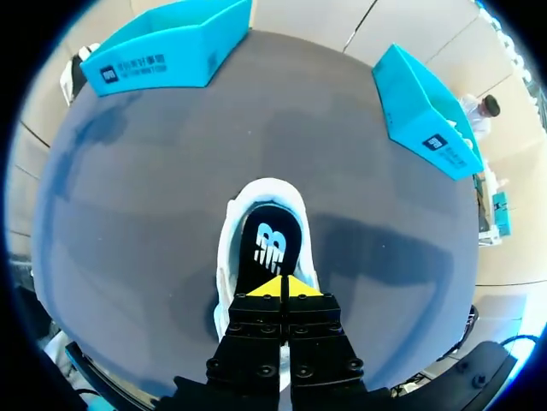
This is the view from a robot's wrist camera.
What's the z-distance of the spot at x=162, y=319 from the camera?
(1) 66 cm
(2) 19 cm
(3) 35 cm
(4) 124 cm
2
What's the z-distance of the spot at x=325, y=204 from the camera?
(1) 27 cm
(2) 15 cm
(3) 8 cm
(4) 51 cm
1
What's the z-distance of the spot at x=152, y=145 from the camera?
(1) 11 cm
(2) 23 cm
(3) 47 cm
2
